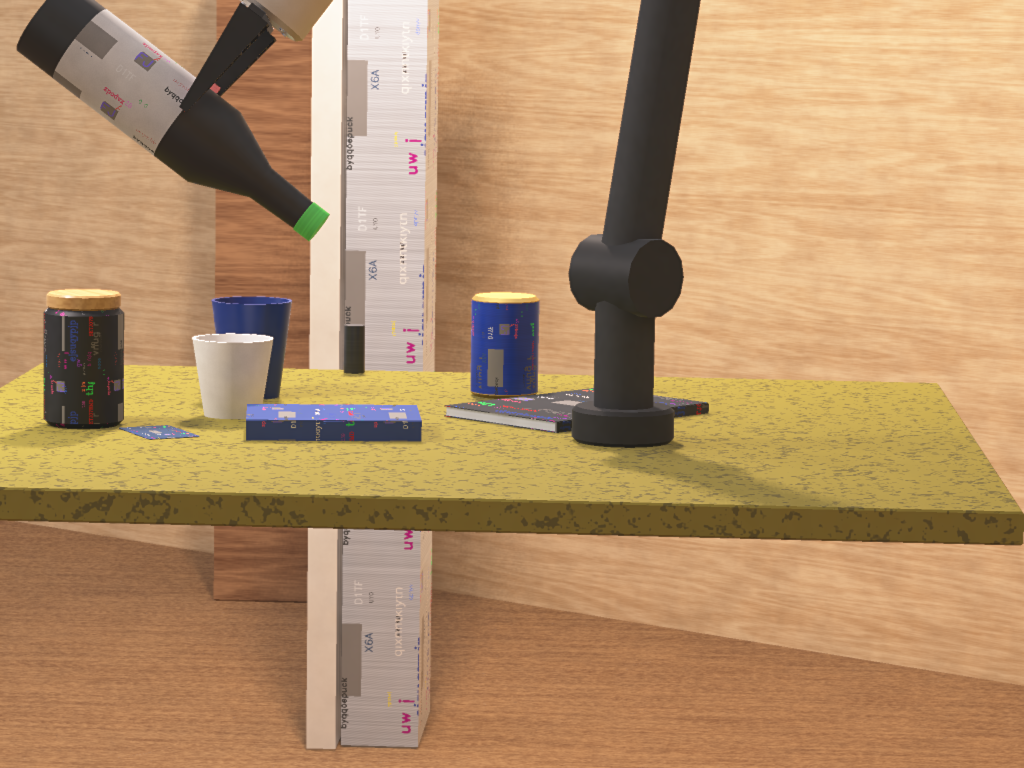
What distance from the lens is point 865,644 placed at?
19.277 ft

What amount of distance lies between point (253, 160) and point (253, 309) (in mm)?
676

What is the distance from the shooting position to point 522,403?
11.041ft

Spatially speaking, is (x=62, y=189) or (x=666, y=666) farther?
(x=62, y=189)

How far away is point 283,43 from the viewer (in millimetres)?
6189

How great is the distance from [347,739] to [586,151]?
1.496 metres

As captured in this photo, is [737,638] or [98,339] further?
[737,638]

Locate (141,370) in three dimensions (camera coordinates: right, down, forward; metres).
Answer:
(-0.426, -0.016, 3.688)

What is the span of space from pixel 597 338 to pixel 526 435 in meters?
0.130

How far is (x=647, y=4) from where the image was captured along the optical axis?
314.7 cm

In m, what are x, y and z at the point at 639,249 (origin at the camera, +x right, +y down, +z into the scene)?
(0.124, -0.131, 3.112)

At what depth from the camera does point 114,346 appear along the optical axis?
3.204 meters

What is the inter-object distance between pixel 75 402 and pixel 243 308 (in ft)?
0.954

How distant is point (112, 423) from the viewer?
3.213 metres

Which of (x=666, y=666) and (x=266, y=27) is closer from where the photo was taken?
(x=266, y=27)

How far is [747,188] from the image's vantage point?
5.944 meters

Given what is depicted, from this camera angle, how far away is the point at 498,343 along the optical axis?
136.84 inches
